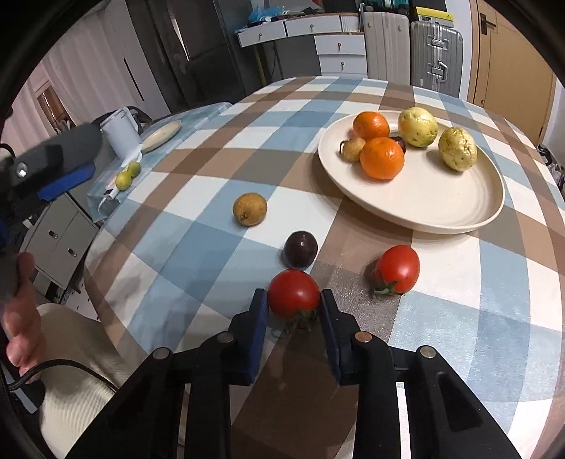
At what distance from the camera does the wide cream ceramic plate at 424,208 appear (centimetres)?
Answer:
Looks like 16.1 cm.
At what distance from the camera does the green stalk at 385,288 appear (centimetres)?
Answer:
Looks like 11.8 cm.
At what distance from the camera does the dark purple round plum-like fruit at 301,249 appear (centimetres)?
Answer:
Looks like 14.0 cm.
At what distance from the camera does the worktop at 212,148 appear (centimetres)?
Answer:
Looks like 29.3 cm.
At what distance from the camera does the brownish-yellow round fruit at 250,208 appear (centimetres)?
Answer:
Looks like 16.8 cm.
How wide does the brownish-yellow round fruit at 250,208 measure (centimetres)?
Answer:
My estimate is 2.9 cm.
